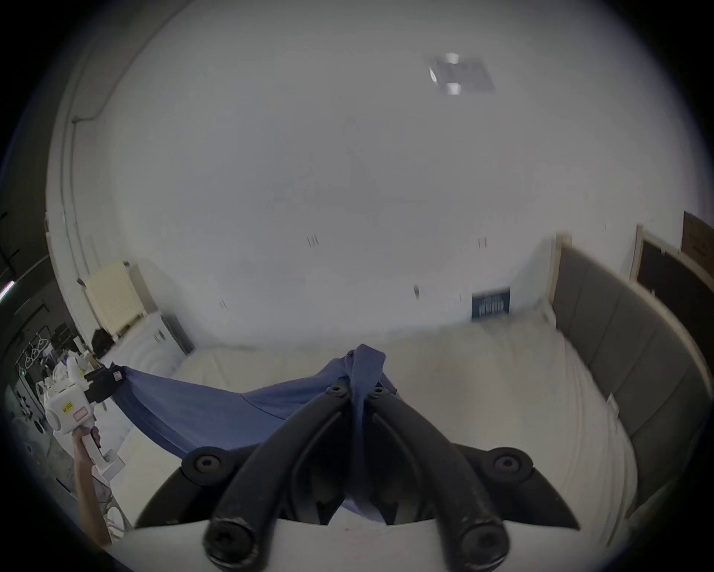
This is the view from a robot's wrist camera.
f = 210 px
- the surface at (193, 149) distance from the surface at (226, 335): 1055 millimetres
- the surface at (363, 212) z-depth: 691 millimetres
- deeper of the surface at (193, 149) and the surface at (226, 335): the surface at (226, 335)
